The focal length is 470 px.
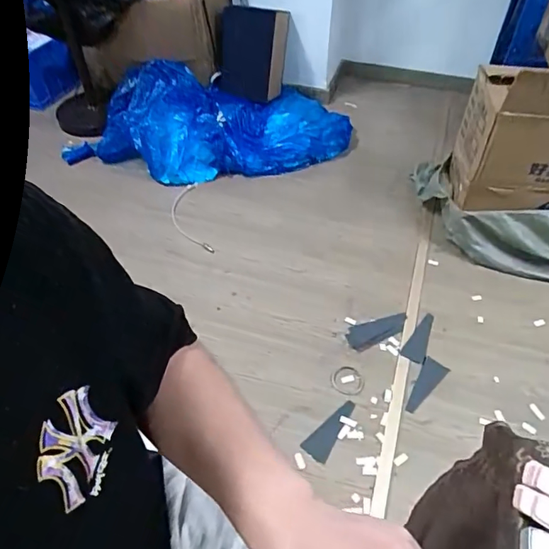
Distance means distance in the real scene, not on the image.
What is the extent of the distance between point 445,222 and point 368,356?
55.8cm

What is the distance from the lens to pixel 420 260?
5.206 feet

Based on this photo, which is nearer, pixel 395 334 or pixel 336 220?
pixel 395 334

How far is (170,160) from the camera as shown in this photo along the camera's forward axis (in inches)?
71.20

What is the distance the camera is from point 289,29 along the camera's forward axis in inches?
98.96

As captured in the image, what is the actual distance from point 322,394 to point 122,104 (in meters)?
1.340

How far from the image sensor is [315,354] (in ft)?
4.509

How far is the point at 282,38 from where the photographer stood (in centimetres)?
249.4

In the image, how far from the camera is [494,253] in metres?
1.526

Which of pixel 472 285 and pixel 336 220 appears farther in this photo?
pixel 336 220

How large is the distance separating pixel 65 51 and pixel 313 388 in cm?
170.5

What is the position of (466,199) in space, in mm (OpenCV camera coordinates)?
(642, -252, 1561)

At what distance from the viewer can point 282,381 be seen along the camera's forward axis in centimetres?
130.8

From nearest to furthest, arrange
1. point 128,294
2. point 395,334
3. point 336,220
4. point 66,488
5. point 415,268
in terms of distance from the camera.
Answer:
1. point 66,488
2. point 128,294
3. point 395,334
4. point 415,268
5. point 336,220

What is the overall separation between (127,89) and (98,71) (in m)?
0.349

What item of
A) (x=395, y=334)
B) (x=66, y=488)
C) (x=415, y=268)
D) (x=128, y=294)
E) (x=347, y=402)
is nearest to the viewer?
(x=66, y=488)

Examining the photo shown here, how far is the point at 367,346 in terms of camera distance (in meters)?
1.379

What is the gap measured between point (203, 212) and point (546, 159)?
1.099m

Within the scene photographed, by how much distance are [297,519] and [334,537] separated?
0.088 feet

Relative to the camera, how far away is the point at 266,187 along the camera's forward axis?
1874mm

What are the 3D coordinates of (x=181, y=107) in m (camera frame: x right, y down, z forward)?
(-0.366, -0.659, 1.838)

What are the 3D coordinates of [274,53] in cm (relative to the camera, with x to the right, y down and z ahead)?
(0.2, -117.0, 247.3)

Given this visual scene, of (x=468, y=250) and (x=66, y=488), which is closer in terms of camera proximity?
(x=66, y=488)
